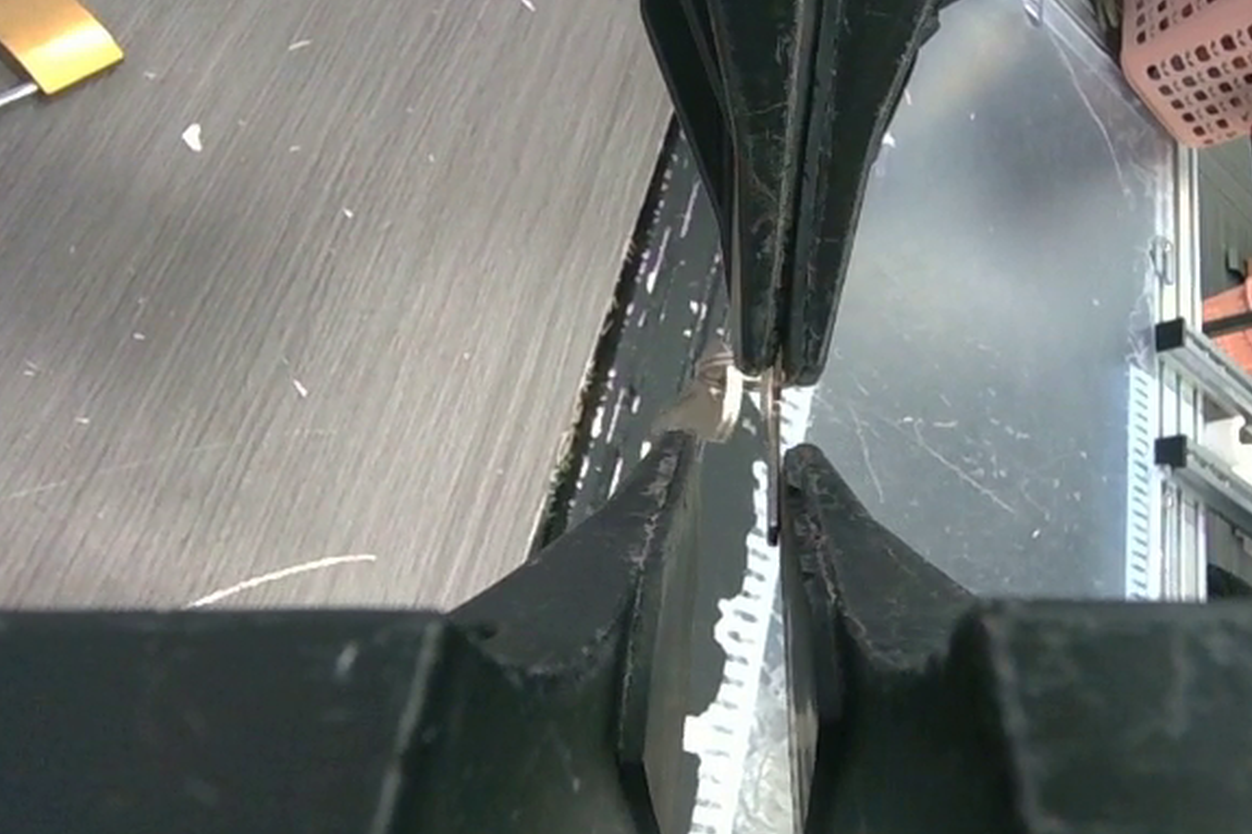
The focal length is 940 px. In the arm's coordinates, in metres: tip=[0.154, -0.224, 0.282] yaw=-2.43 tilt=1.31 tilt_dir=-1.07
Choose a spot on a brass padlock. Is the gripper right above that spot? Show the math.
Brass padlock: pixel (51, 35)
Spot straight below the gripper: (298, 596)
Error right in the picture: about -0.118 m
Error up in the picture: about 0.183 m
Picture right, in the arm's axes = (cos(yaw), sin(yaw)) = (cos(-2.43), sin(-2.43)) = (-0.757, -0.653)
Picture up, in the arm's axes = (-sin(yaw), cos(yaw)) = (0.653, -0.757)
Move = error right * picture right + error up * picture up = -0.118 * (-0.757, -0.653) + 0.183 * (0.653, -0.757) = (0.209, -0.061) m
New position = tip + move = (0.154, -0.224) + (0.209, -0.061) = (0.363, -0.285) m
Length of the move = sqrt(0.209^2 + (-0.061)^2) = 0.218 m
Lined up (within 0.02 m)? 0.218 >= 0.02, so no
